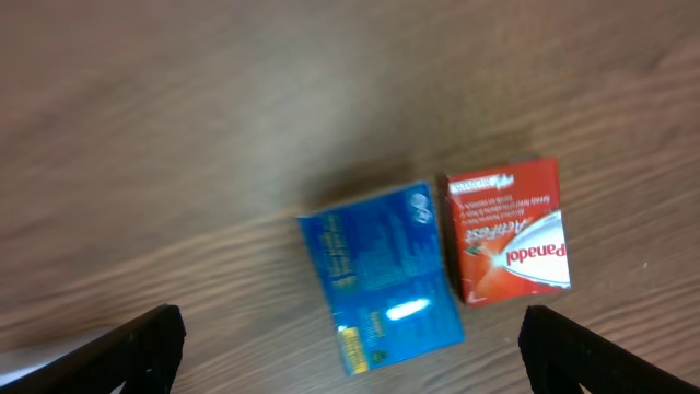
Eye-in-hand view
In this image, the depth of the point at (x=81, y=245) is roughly 240 mm.
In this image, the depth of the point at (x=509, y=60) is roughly 231 mm.
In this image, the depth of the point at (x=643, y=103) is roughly 238 mm.
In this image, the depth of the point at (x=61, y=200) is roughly 235 mm.
